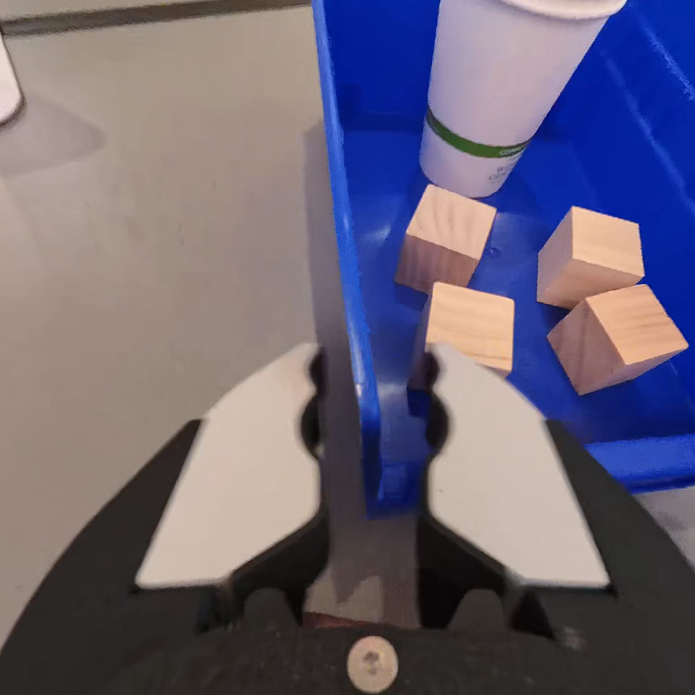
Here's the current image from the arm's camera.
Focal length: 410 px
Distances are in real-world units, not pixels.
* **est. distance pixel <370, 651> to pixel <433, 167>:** 27.5cm
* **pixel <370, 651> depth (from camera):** 4.8cm
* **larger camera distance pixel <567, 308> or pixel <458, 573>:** pixel <567, 308>
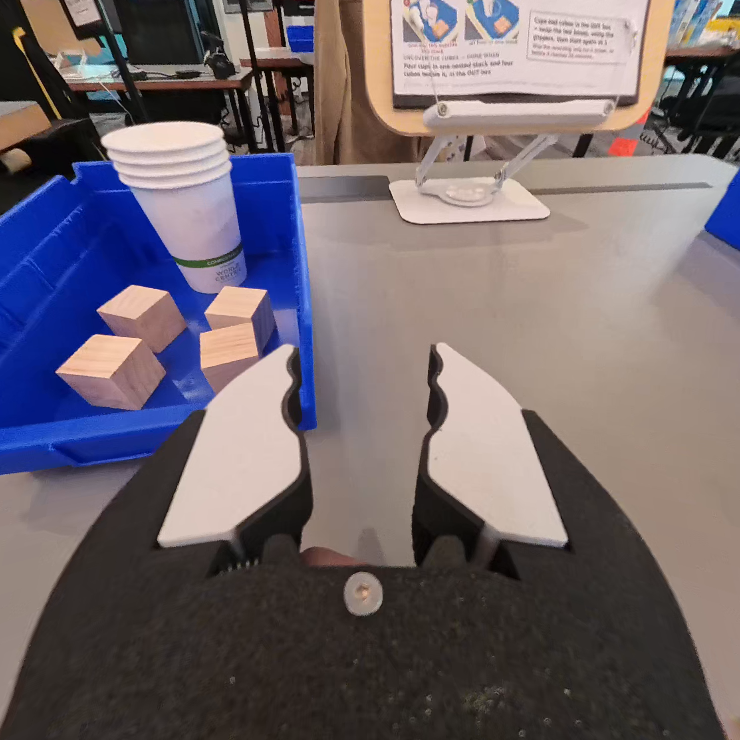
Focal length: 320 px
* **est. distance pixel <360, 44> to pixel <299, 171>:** 112.9cm
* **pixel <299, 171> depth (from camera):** 60.2cm
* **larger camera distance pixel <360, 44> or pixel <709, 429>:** pixel <360, 44>
